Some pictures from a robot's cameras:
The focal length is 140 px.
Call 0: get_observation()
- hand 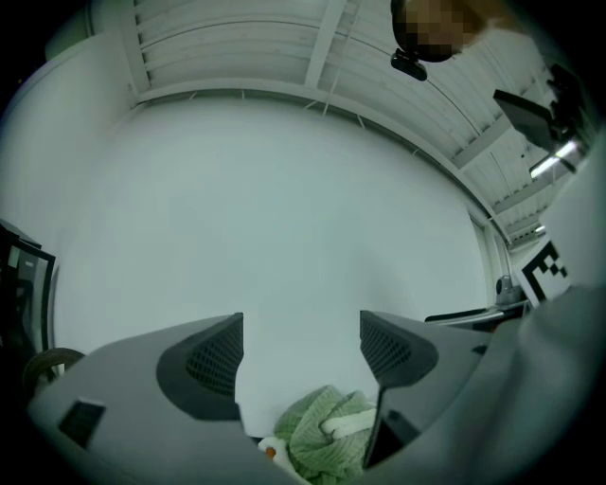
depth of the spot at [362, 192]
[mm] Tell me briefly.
790 millimetres from the camera.

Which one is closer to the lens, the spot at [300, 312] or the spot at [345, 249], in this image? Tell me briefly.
The spot at [300, 312] is the nearer one.

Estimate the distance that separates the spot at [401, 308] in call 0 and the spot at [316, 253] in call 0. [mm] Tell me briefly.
It's about 507 millimetres.

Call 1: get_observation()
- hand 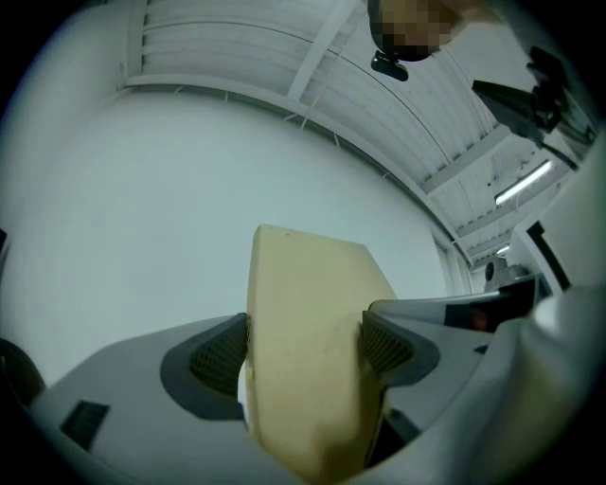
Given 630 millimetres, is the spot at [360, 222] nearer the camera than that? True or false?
false

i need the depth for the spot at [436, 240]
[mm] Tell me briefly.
Maybe 2065 millimetres.

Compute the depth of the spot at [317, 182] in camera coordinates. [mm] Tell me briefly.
Close to 943 millimetres.

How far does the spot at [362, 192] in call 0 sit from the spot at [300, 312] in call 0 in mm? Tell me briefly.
The distance is about 725 millimetres.

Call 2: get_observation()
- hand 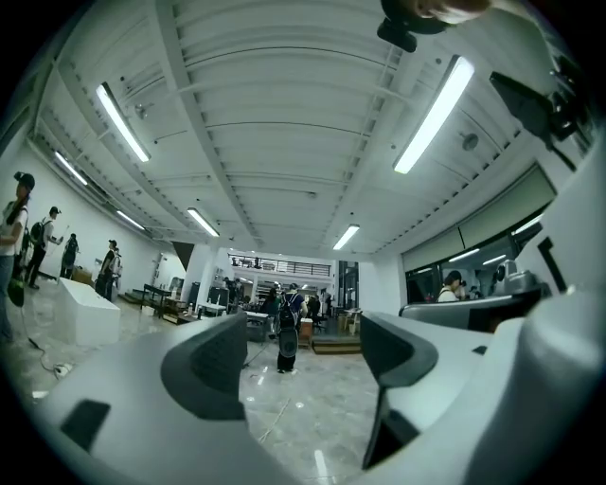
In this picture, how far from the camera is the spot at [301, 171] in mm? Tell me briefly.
Somewhere near 1856 millimetres.

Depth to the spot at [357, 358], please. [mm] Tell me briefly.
Maybe 2797 millimetres.

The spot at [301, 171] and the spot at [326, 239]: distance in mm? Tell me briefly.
~2103 millimetres

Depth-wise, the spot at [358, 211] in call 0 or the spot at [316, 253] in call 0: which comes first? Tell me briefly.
Going with the spot at [316, 253] in call 0.

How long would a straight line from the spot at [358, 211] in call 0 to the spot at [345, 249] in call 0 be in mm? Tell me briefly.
Approximately 244 millimetres.

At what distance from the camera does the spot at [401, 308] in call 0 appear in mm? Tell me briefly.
Depth: 597 millimetres.

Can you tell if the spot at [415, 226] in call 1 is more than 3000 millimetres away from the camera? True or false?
false

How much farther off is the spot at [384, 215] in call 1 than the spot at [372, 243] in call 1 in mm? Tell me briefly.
Depth difference is 223 millimetres.

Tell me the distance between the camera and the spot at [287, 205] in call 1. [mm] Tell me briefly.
I'd say 757 millimetres.

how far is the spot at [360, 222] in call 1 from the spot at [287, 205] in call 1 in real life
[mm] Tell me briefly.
Just about 527 millimetres.

